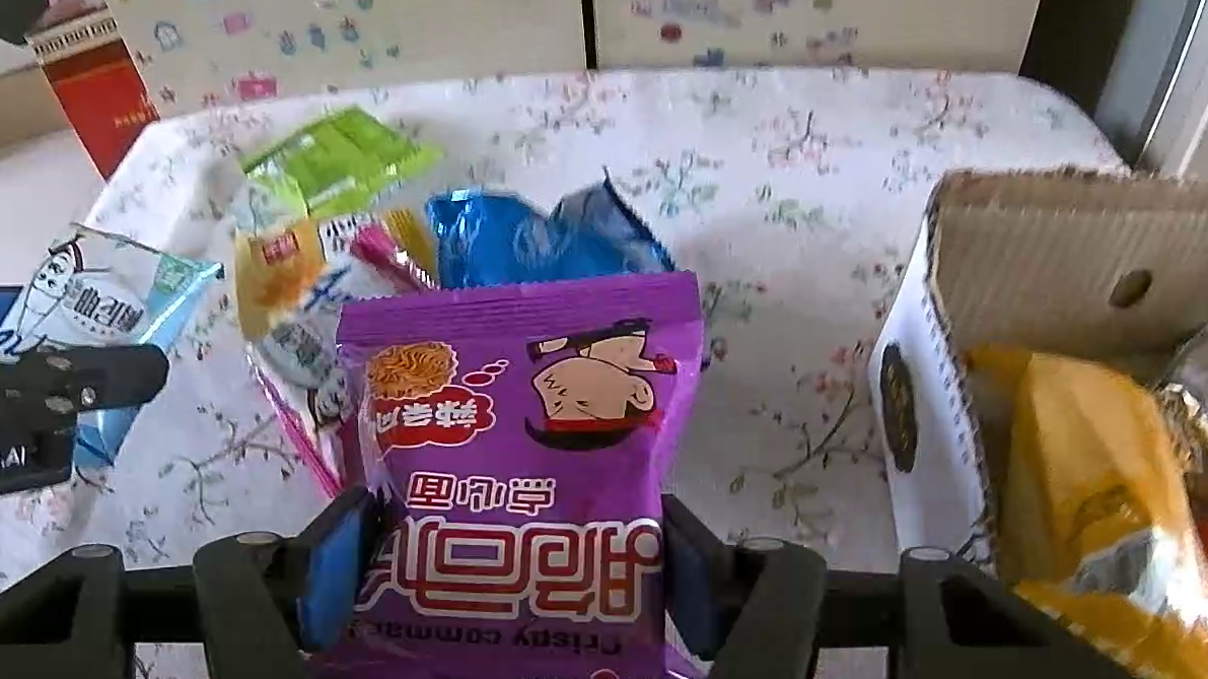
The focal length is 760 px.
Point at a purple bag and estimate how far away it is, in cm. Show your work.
Location: (520, 479)
Edges: (355, 482), (662, 494)
Size in pixels = √((662 - 355)² + (494 - 482)²) = 307 px
Real size ≈ 5.4 cm
Depth = focal length × real size / size in pixels = 760 × 5.4 / 307 = 13.4 cm
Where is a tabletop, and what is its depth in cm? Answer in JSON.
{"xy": [816, 166], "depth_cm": 31.7}
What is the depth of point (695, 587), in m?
0.098
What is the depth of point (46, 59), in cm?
56.3
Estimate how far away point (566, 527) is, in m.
0.118
